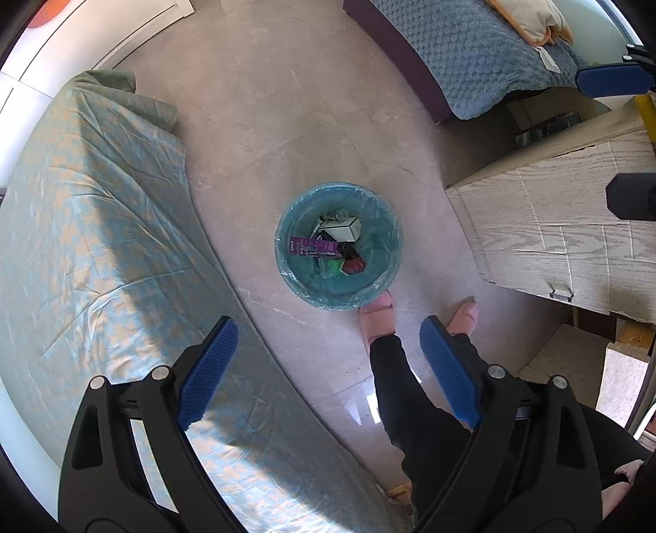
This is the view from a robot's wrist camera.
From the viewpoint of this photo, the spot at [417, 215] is 73 centimeters away.
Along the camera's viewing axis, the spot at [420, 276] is 74 centimeters out.
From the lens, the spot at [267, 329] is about 71 centimeters away.
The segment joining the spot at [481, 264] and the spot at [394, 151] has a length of 46 centimeters.
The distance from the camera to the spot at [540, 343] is 82 centimeters.
